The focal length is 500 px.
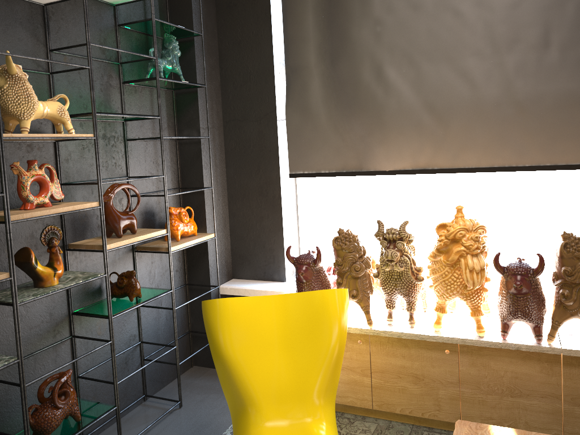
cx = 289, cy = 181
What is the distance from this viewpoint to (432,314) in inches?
111

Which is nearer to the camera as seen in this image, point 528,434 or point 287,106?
point 528,434

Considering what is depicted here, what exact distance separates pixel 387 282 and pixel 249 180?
4.47 feet

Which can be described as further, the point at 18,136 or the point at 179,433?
the point at 179,433

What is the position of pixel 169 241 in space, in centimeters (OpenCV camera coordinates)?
(-70, 35, 291)

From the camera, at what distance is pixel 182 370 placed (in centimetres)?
344

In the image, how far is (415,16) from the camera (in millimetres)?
3042

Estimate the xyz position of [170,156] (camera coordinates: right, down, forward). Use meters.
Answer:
(-0.81, -0.17, 3.37)

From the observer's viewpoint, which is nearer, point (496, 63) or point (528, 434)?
point (528, 434)

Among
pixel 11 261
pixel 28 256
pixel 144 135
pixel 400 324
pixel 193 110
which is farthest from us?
pixel 193 110

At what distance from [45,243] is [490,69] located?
2.53 metres

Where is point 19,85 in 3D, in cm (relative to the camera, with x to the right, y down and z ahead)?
(-114, -40, 211)

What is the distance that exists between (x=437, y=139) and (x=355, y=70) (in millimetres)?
672

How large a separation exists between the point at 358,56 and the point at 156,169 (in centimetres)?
148

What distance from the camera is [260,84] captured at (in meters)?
3.50

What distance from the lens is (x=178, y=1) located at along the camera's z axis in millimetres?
3372

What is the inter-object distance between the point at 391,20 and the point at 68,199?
2.14m

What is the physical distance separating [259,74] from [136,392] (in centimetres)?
219

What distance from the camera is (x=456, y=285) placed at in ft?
7.93

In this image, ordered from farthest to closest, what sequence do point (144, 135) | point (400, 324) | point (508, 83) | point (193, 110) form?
point (193, 110) → point (144, 135) → point (508, 83) → point (400, 324)

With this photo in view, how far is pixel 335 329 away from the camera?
2.12m

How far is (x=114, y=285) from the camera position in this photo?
2.76 m

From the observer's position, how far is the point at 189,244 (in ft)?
10.2
